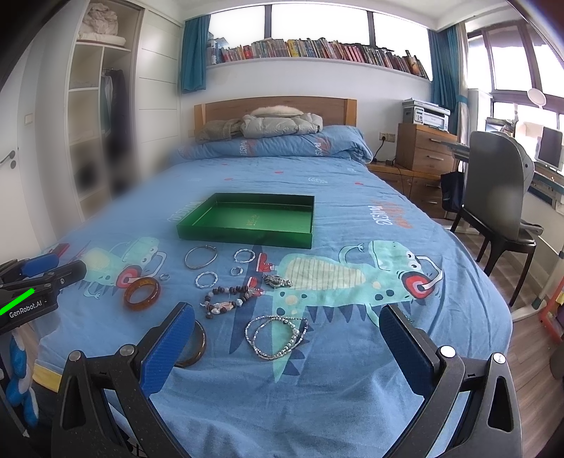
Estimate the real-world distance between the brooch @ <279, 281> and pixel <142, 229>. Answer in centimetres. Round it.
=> Around 43 centimetres
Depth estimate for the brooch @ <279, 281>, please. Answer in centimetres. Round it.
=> Around 35 centimetres
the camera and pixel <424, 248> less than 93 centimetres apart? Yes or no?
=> Yes
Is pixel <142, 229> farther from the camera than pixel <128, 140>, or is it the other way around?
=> Pixel <128, 140>
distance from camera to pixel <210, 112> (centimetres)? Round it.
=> Around 178 centimetres
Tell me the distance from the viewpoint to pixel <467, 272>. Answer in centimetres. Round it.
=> Around 33 centimetres
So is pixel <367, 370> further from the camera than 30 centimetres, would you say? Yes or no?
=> No
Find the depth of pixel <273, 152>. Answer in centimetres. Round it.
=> Around 147 centimetres
